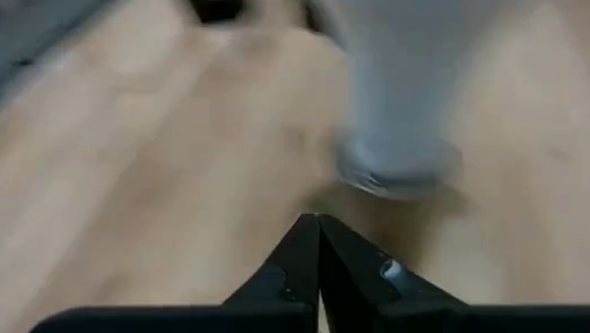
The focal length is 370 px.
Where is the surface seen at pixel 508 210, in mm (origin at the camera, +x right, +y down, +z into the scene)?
(108, 22, 191)

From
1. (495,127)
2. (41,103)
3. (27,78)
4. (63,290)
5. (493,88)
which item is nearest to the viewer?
(63,290)

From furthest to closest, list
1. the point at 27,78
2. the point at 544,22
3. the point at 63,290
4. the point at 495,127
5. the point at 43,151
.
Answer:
the point at 27,78 → the point at 544,22 → the point at 43,151 → the point at 495,127 → the point at 63,290

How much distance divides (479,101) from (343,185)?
0.376ft

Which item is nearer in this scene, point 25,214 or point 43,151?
point 25,214

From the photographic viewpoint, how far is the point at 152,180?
240 millimetres

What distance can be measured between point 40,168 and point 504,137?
0.318 metres

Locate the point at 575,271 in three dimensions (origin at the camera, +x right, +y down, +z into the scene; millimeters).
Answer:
(123, 46, 166)

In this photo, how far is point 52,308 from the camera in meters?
0.185

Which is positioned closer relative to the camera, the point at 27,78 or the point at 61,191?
the point at 61,191

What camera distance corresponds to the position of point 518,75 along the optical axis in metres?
0.262

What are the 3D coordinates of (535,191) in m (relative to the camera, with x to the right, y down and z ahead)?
(0.125, 0.013, 0.196)

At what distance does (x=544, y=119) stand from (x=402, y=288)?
0.714 ft

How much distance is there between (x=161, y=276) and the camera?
0.623 ft

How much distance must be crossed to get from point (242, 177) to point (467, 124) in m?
0.146

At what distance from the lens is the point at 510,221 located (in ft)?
0.611

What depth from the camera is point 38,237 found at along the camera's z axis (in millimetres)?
219

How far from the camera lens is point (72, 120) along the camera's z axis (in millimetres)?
302

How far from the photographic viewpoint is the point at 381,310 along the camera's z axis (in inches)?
2.30

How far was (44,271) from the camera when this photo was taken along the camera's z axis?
0.202 meters

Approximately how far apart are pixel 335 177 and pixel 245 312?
0.617 ft

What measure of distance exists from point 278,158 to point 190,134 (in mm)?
74

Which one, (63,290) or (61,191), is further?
(61,191)
